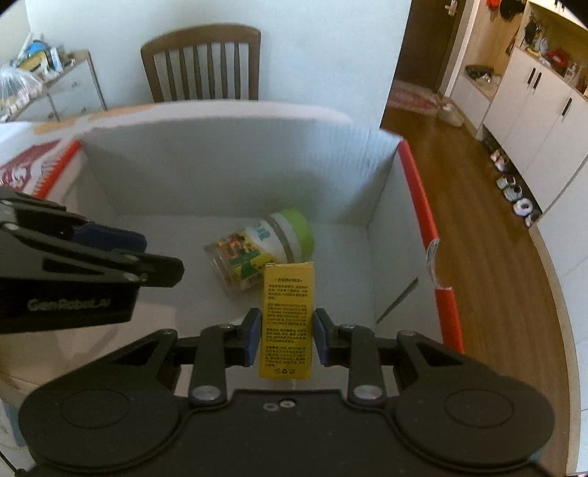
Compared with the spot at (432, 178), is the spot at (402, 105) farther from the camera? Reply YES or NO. YES
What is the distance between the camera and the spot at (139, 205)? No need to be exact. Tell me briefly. The spot at (139, 205) sits 254 millimeters from the camera.
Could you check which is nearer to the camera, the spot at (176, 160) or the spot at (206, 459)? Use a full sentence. Of the two, the spot at (176, 160) and the spot at (206, 459), the one nearest the camera is the spot at (206, 459).
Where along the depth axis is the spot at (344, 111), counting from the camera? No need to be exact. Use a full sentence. From the lens, the spot at (344, 111) is about 1070 millimeters away.
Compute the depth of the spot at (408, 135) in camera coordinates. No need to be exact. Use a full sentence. The spot at (408, 135) appears at a camera distance of 1739 millimeters.
